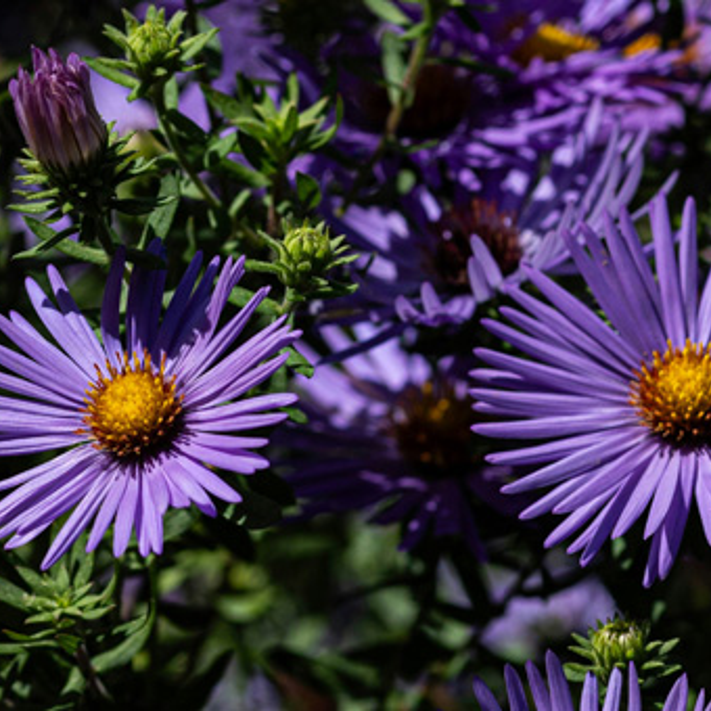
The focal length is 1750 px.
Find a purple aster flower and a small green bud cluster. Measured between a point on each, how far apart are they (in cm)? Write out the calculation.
Purple aster flower: pixel (678, 387), depth ≈ 16.0 cm
Small green bud cluster: pixel (149, 51), depth ≈ 14.8 cm
Offset in the image plane ≈ 5.4 cm
Depth offset = 16.0 − 14.8 = 1.2 cm
Total distance = √(offset in the image plane² + depth offset²) = √(5.4² + 1.2²) = 5.5 cm
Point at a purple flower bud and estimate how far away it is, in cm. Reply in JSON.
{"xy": [59, 111], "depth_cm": 14.1}
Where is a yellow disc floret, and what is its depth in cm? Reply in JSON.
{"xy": [686, 394], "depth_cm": 15.9}
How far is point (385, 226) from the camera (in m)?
0.18
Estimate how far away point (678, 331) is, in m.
0.17
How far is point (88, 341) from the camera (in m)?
0.15
